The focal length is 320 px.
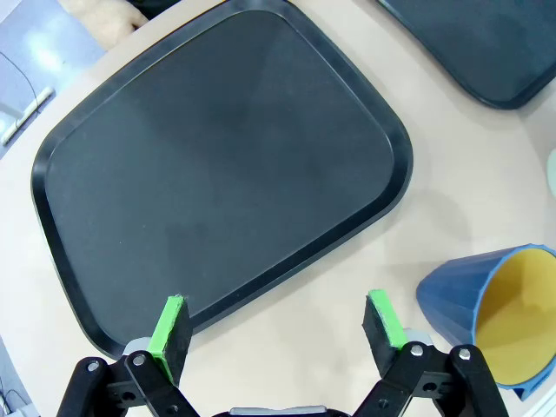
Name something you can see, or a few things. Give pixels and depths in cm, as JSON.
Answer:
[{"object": "shorter blue mug", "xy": [491, 326], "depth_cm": 18.4}]

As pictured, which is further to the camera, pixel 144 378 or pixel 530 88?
pixel 530 88

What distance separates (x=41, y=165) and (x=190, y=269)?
22.5 cm

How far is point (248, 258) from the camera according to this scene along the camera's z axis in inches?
9.89

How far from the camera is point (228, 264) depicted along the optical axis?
25.2cm

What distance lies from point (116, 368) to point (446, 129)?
0.960 feet

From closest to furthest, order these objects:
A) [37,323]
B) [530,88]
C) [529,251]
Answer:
[529,251] < [530,88] < [37,323]

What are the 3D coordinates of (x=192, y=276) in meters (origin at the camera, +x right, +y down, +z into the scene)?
(-0.071, 0.053, 0.254)

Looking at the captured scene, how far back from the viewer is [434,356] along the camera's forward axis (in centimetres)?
9.1

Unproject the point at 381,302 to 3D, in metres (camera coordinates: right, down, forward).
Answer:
(0.043, 0.037, 0.122)

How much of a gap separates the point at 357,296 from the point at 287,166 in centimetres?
12.1

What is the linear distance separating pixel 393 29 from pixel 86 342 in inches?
17.65

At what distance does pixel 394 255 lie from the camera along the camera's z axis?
0.242m

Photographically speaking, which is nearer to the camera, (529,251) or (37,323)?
(529,251)

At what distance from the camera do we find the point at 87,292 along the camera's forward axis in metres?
0.265

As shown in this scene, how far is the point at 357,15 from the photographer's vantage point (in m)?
0.273

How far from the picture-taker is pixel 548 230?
0.226 meters

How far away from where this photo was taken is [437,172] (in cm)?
24.6
